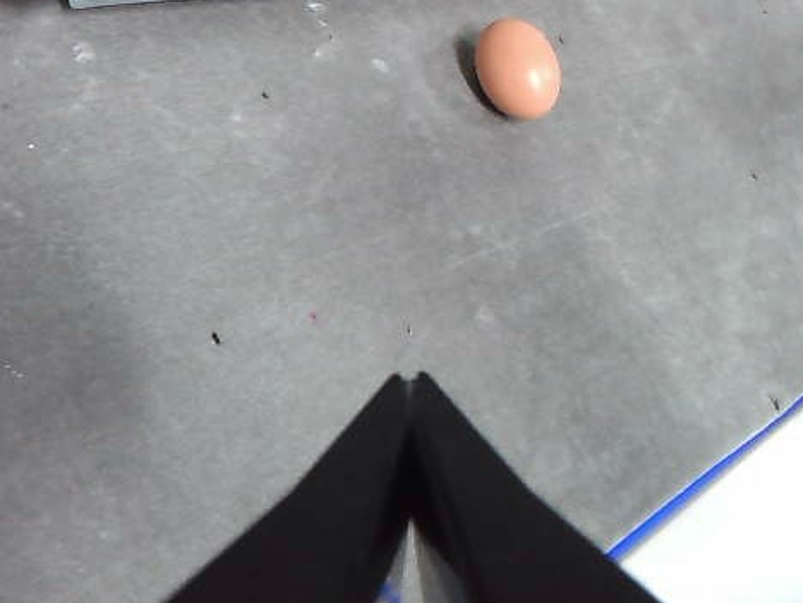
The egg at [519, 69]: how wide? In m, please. 0.046
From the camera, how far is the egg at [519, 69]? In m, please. 0.422
